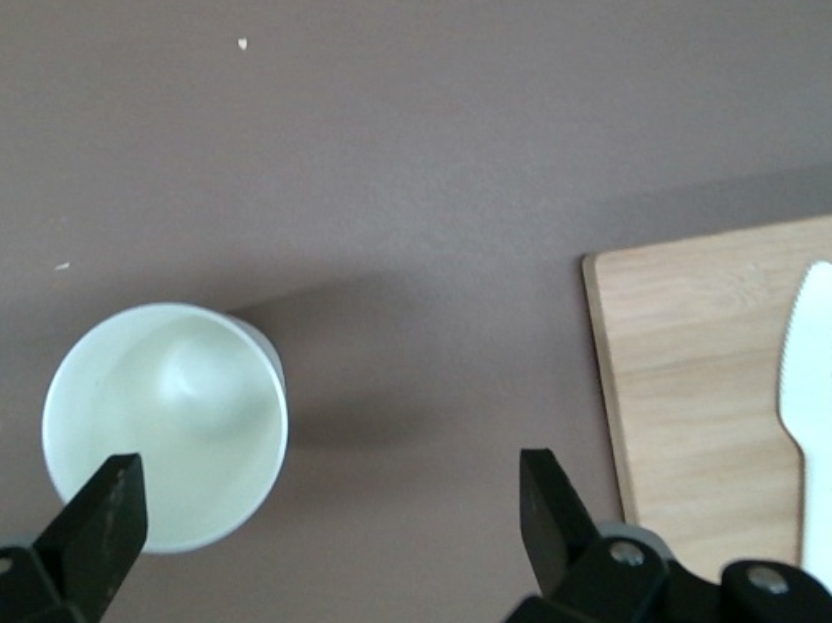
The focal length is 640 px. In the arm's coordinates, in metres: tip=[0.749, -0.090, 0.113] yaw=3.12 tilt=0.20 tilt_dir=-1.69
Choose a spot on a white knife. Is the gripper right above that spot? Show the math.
White knife: at (813, 410)
Spot straight below the gripper: (341, 388)
Error right in the image ≈ 0.199 m
Error up in the image ≈ -0.011 m
Image right, in the arm's axes = (cos(yaw), sin(yaw)) = (cos(3.12), sin(3.12)) = (-1.000, 0.022)
Image up, in the arm's axes = (-sin(yaw), cos(yaw)) = (-0.022, -1.000)
Move = error right × image right + error up × image up = 0.199 × (-1.000, 0.022) + (-0.011) × (-0.022, -1.000) = (-0.199, 0.015) m
New position = tip + move = (0.749, -0.090) + (-0.199, 0.015) = (0.550, -0.075) m
Length of the move = √((-0.199)² + 0.015²) = 0.200 m
Lined up (within 0.02 m)? 0.200 ≥ 0.02, so no
